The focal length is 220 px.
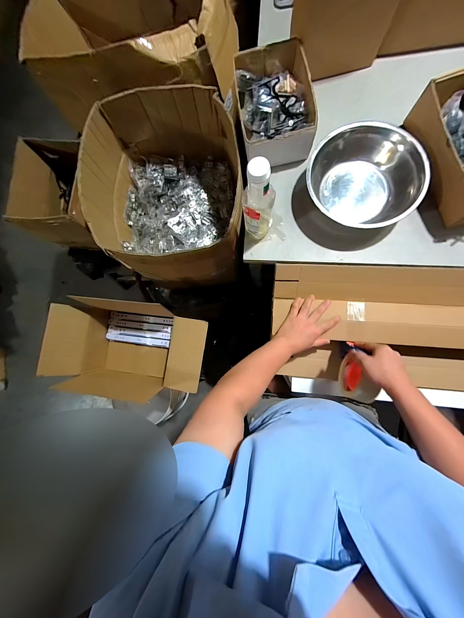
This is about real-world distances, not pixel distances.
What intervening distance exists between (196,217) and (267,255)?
418 mm

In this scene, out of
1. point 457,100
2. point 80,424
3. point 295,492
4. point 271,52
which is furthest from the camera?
point 80,424

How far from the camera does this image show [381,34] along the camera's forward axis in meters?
0.537

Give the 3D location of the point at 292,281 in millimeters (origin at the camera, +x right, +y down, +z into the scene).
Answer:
(164, -74, 604)

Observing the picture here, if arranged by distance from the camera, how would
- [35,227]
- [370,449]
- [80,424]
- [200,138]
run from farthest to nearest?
1. [80,424]
2. [200,138]
3. [35,227]
4. [370,449]

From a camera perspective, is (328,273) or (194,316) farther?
(194,316)

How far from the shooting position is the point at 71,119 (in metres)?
0.761

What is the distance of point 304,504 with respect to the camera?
209 mm

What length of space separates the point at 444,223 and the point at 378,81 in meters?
0.447

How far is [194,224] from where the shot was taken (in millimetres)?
861

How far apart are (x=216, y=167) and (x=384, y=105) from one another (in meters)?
0.540

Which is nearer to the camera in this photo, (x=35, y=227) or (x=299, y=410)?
(x=299, y=410)

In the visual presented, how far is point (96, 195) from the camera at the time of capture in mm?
639

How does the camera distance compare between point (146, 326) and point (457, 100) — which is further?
point (146, 326)

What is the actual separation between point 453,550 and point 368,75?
962 millimetres

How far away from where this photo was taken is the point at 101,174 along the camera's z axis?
2.199 feet

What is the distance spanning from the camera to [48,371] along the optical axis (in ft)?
2.456

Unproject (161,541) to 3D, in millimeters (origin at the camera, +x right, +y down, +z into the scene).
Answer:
(-55, 180, 173)

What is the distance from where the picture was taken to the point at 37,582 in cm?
110.1

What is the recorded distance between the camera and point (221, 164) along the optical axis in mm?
832

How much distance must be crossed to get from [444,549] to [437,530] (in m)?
0.012

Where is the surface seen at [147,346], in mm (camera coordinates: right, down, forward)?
(-336, 148, 893)

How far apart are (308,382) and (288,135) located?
61.9 cm
